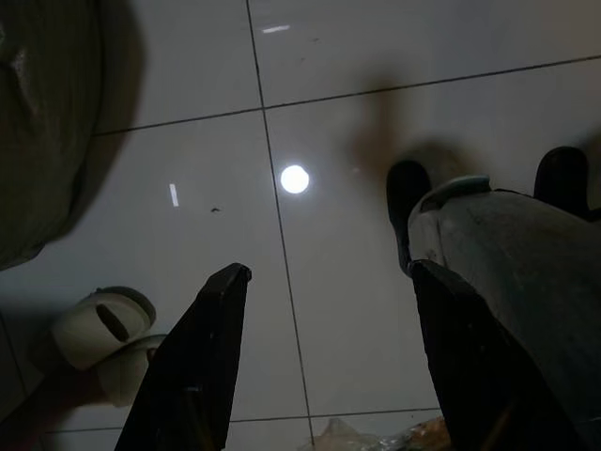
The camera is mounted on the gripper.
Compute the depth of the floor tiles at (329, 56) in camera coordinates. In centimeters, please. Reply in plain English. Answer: Estimated at 59.4 centimetres.
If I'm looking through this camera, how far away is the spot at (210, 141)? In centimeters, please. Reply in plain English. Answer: Roughly 64.6 centimetres from the viewpoint.
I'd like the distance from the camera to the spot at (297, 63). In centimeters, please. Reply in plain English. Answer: Around 60.4 centimetres.
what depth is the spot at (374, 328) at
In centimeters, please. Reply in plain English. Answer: Close to 68.8 centimetres.
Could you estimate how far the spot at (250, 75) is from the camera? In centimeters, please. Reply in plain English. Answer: Estimated at 61.0 centimetres.
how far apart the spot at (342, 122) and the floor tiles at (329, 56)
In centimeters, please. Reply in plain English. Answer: Looks like 10.2 centimetres.
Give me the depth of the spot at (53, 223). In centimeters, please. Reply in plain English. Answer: The depth is 61.2 centimetres.
